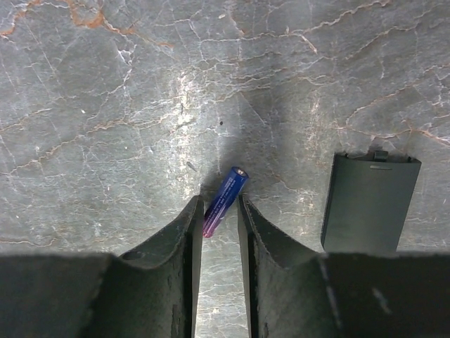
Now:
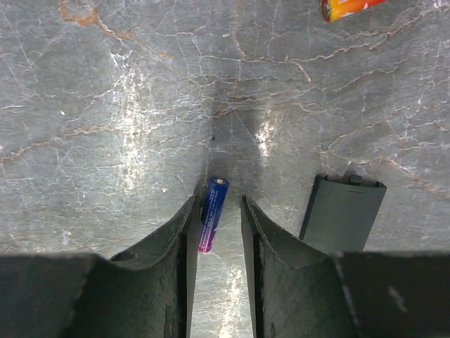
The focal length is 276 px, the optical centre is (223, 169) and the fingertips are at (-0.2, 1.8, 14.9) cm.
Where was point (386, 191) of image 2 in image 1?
[421, 166]
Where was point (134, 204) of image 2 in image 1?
[153, 194]
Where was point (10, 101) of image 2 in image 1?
[40, 105]
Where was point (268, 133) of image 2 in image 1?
[276, 112]
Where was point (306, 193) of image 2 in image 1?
[326, 174]
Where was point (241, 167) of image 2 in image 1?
[253, 151]
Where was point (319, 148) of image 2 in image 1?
[335, 124]
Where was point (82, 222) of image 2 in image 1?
[109, 213]
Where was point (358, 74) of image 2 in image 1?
[372, 36]
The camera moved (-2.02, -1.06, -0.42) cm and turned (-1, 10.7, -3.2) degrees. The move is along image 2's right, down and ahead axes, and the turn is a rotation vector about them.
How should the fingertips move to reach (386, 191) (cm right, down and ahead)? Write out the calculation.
In image 1: (421, 166)
Lens distortion: small
With the camera's turn undone = (421, 166) rotated by (1, -10.7, 3.2) degrees = (351, 170)
Parallax in x = 351 - 386 = -35 px
Pixels from centre = 351 - 223 = 128 px
Depth = (focal length * move right - pixels from centre * move ahead) / parallax = (276 * (-2.02) - 128 * (-0.42)) / (-35) = (-557.52 - (-53.76)) / (-35) = -503.76 / (-35) = 14.4 cm
Right of the camera = (x - centre x) * depth / focal length = (386 - 223) * 14.4 / 276 = 8.5 cm
Down from the camera = (y - centre y) * depth / focal length = (191 - 169) * 14.4 / 276 = 1.1 cm
From the fingertips = (right, down, depth) - fingertips = (8.5, 1.1, 14.4) - (-0.2, 1.8, 14.9) = (8.7, -0.7, -0.5) cm
Between the fingers? no
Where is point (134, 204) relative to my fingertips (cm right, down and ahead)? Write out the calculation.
In image 1: (153, 194)
Lens distortion: small
With the camera's turn undone = (153, 194) rotated by (1, -10.7, 3.2) degrees = (94, 185)
Parallax in x = 94 - 134 = -40 px
Pixels from centre = 94 - 223 = -129 px
Depth = (focal length * move right - pixels from centre * move ahead) / parallax = (276 * (-2.02) - (-129) * (-0.42)) / (-40) = (-557.52 - 54.18) / (-40) = -611.7 / (-40) = 15.3 cm
Right of the camera = (x - centre x) * depth / focal length = (134 - 223) * 15.3 / 276 = -4.9 cm
Down from the camera = (y - centre y) * depth / focal length = (204 - 169) * 15.3 / 276 = 1.9 cm
From the fingertips = (right, down, depth) - fingertips = (-4.9, 1.9, 15.3) - (-0.2, 1.8, 14.9) = (-4.7, 0.1, 0.4) cm
Between the fingers? maybe
